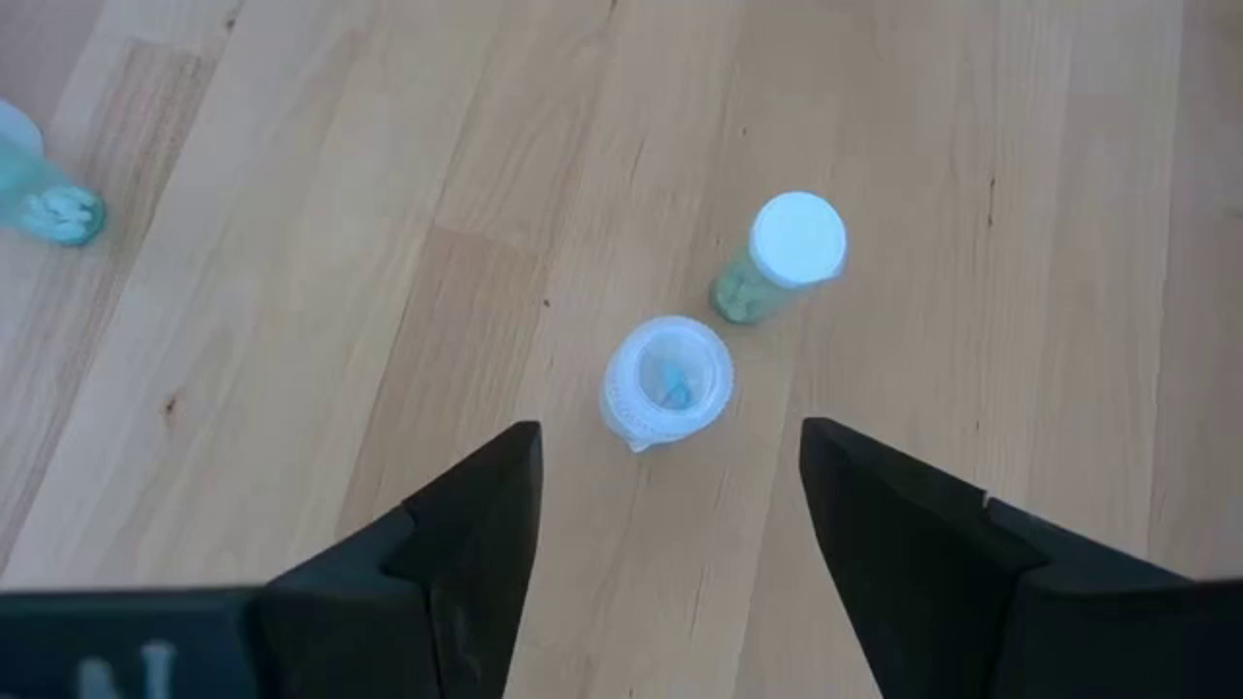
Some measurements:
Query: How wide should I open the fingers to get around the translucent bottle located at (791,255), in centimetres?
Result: 2.3 centimetres
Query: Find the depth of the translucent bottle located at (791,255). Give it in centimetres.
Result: 17.1 centimetres
